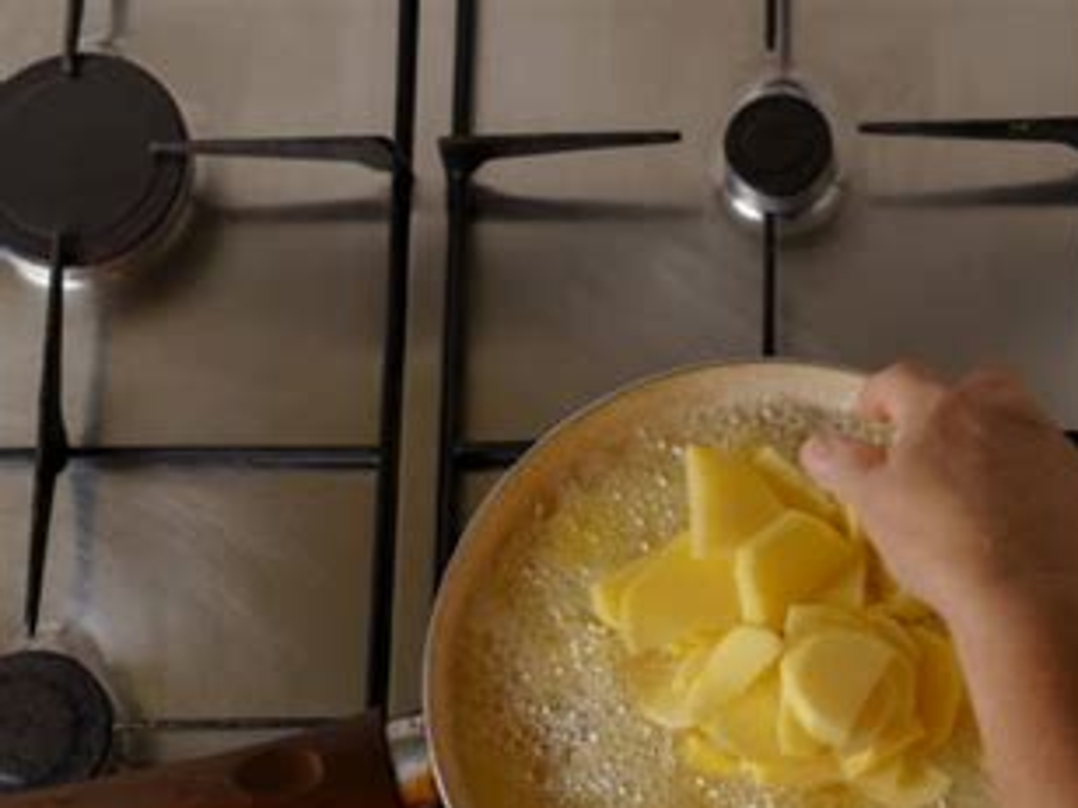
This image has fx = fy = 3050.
the round burner ring at pixel (x=778, y=155) span across - 0.06 metres.
viewer distance to the pan rim at pixel (x=442, y=764) - 1.21 metres.
the round burner ring at pixel (x=778, y=155) camera range - 1.32 metres.
